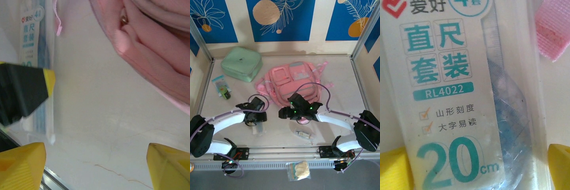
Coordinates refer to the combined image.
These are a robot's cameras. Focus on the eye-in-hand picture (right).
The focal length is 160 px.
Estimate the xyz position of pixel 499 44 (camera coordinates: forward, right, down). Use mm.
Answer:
(85, 13, -28)

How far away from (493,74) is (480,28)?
2.5 cm

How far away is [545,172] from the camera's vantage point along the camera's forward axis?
0.334ft

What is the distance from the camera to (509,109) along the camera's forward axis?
0.09m

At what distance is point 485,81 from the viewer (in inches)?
3.38

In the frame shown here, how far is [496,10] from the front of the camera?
83 millimetres

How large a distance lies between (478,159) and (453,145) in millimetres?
16

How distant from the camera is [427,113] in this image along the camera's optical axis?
0.272 feet

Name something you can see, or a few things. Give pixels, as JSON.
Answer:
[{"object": "clear ruler set packet", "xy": [453, 98]}]

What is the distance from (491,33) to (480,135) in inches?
2.20

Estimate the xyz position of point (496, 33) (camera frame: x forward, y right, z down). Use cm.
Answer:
(8.4, 1.2, -3.4)

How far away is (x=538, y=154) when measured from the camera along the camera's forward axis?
0.10 meters

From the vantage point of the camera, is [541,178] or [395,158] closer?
[395,158]

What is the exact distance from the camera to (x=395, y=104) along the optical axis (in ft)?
0.31

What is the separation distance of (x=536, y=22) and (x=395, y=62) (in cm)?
8.1

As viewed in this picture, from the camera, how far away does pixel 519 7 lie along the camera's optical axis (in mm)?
85
